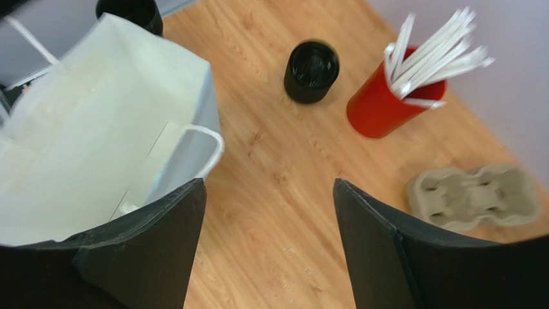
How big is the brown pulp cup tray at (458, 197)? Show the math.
Physical span: about 21.7 cm
Edge pixels: (409, 203), (535, 192)
Span in the image = sqrt((535 - 409)^2 + (203 - 192)^2) = 126 px
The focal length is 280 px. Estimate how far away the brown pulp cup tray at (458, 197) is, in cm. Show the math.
Depth = focal length * physical span / span in the image = 280 * 21.7 / 126 = 48.2 cm
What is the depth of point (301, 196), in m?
0.51
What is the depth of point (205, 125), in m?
0.29
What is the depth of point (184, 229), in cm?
11.3
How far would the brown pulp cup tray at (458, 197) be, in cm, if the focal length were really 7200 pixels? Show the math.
Depth = focal length * physical span / span in the image = 7200 * 21.7 / 126 = 1240.0 cm
